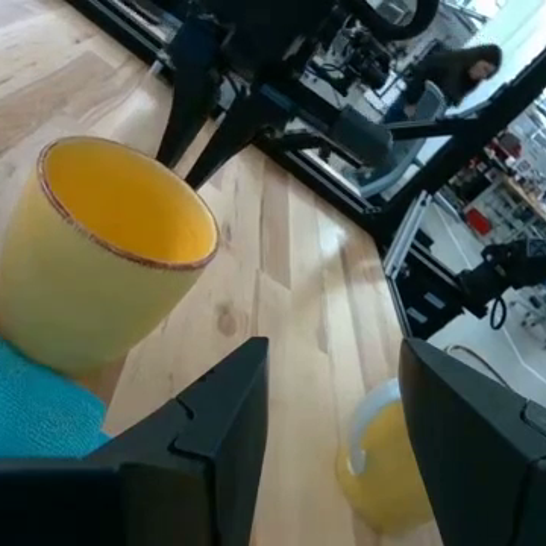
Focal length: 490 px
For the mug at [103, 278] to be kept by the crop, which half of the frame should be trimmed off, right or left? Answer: Right
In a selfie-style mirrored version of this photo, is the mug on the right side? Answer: Yes
